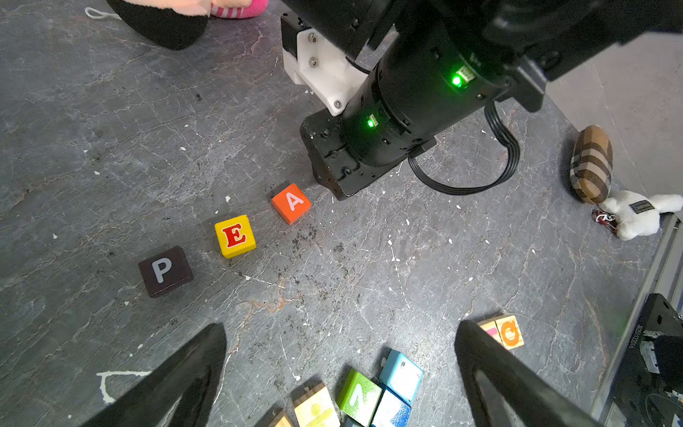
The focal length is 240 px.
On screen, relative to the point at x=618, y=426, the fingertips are higher.
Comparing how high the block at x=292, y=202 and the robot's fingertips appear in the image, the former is higher.
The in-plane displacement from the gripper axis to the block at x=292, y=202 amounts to 5.0cm left and 2.2cm down.
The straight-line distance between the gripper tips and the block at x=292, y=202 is 16.8cm.
